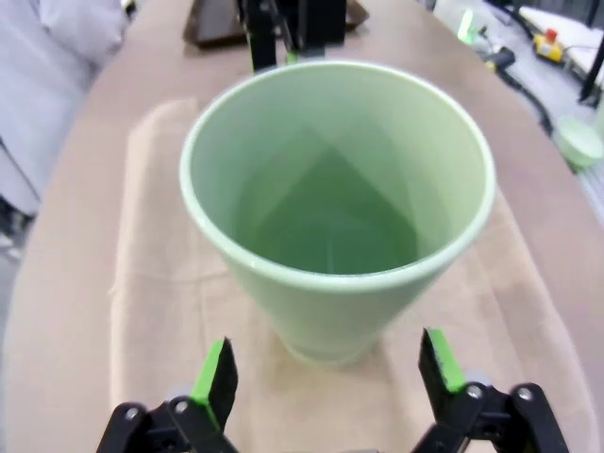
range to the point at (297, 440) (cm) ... 18.6
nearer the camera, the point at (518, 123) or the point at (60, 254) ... point at (60, 254)
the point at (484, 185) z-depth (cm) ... 8.4
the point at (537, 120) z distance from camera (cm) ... 56.7
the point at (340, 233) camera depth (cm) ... 16.1
